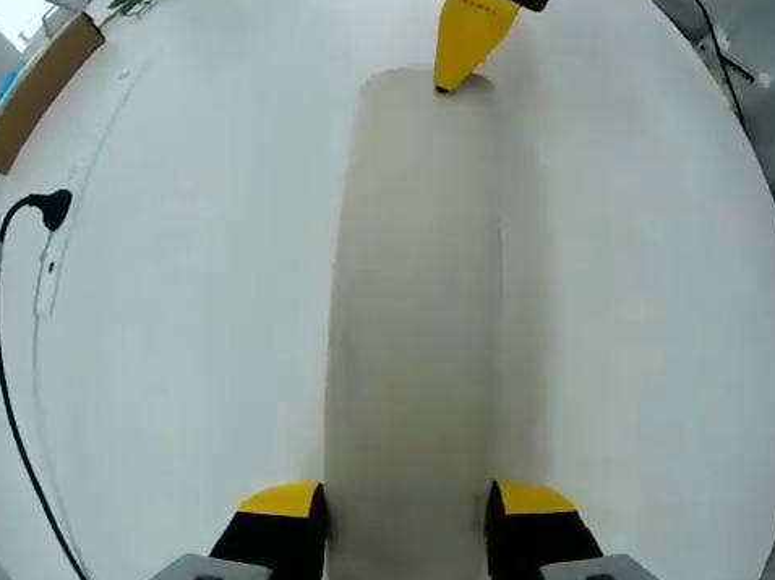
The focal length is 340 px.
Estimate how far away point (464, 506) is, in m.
0.10
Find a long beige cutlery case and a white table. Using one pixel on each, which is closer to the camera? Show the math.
Long beige cutlery case: at (412, 341), depth ≈ 10.6 cm
White table: at (205, 341), depth ≈ 14.3 cm
Comparison: 10.6 < 14.3
Closer: long beige cutlery case
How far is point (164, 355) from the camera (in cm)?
14.2
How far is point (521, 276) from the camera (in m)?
0.14
